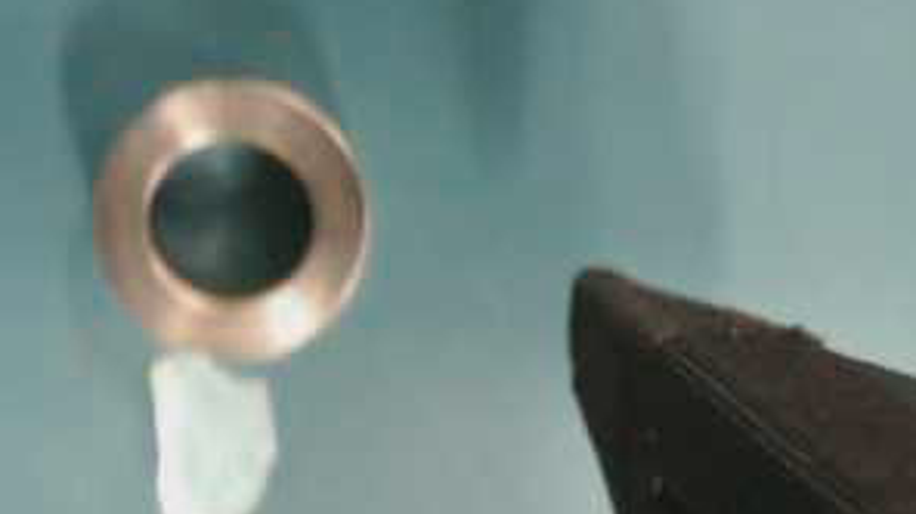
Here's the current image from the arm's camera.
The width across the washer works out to 2.3 centimeters.
